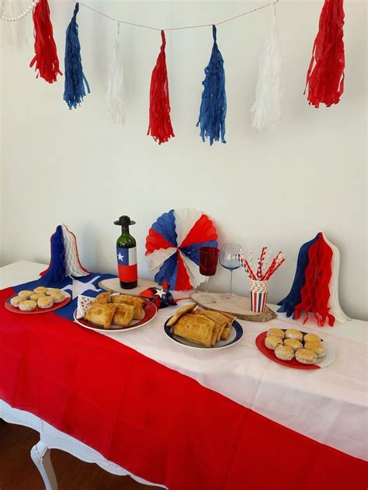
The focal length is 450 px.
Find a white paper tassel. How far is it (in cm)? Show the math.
Location: (268, 83)
Endpoints: (262, 130), (274, 4)
Size in the image = sqrt((274 - 262)^2 + (130 - 4)^2) = 127 px
Actual size: about 34.6 cm
Depth = focal length * actual size / size in the image = 450 * 34.6 / 127 = 122.6 cm
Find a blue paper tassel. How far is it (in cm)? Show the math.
Location: (213, 97)
Endpoints: (210, 144), (215, 27)
Size in the image = sqrt((215 - 210)^2 + (144 - 27)^2) = 117 px
Actual size: about 33.7 cm
Depth = focal length * actual size / size in the image = 450 * 33.7 / 117 = 129.6 cm
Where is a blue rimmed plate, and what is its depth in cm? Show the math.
Location: (219, 345)
Endpoints: (169, 338), (242, 335)
Size in the image = sqrt((242 - 169)^2 + (338 - 335)^2) = 73 px
Actual size: about 19.3 cm
Depth = focal length * actual size / size in the image = 450 * 19.3 / 73 = 119.0 cm
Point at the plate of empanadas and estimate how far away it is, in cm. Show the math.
Location: (113, 312)
Endpoints: (74, 312), (156, 311)
Size in the image = sqrt((156 - 74)^2 + (312 - 311)^2) = 82 px
Actual size: about 23.2 cm
Depth = focal length * actual size / size in the image = 450 * 23.2 / 82 = 127.3 cm
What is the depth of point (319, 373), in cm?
105.9
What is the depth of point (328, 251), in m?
1.280
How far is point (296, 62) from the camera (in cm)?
128.0
